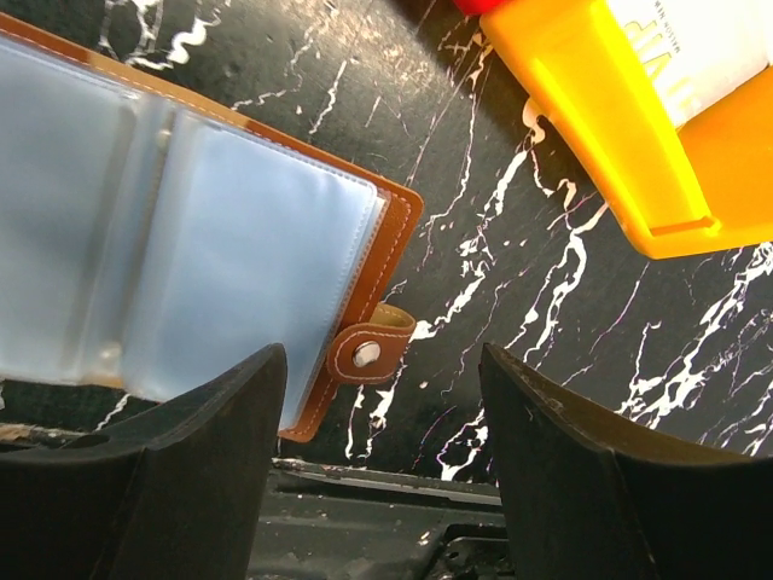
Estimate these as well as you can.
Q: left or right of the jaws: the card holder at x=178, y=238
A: left
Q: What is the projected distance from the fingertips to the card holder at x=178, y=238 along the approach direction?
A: 22 mm
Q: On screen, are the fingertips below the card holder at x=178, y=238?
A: yes
